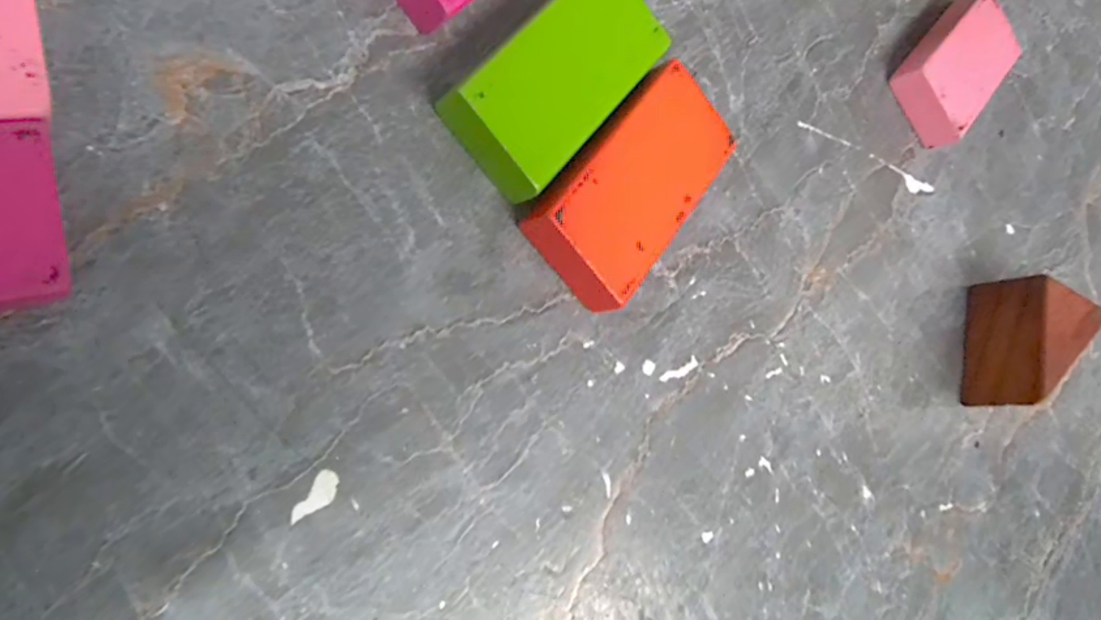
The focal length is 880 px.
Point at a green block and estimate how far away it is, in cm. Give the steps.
Position in the image: (549, 86)
Opposite edges: (518, 32), (602, 125)
Size in the image = sqrt((602 - 518)**2 + (125 - 32)**2) = 125 px
Physical size ~ 2.9 cm
Distance from the camera = focal length * physical size / size in the image = 880 * 2.9 / 125 = 20.4 cm
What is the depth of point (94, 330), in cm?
16.2
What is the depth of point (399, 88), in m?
0.203
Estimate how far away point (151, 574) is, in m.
0.161
